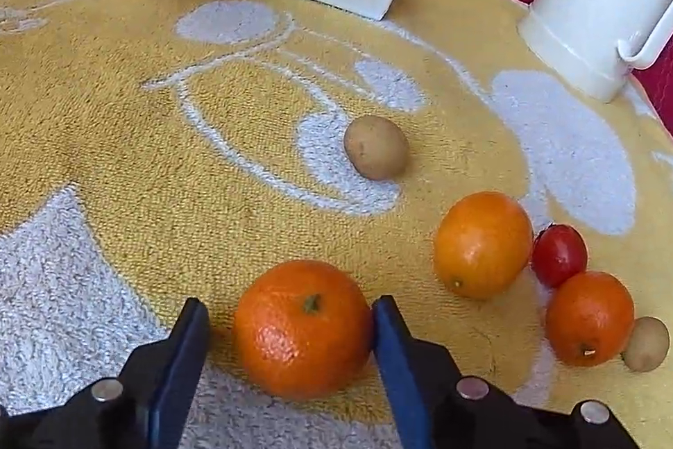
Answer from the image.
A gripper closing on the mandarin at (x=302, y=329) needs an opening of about 3.8cm.
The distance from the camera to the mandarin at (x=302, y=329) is 10.4cm.
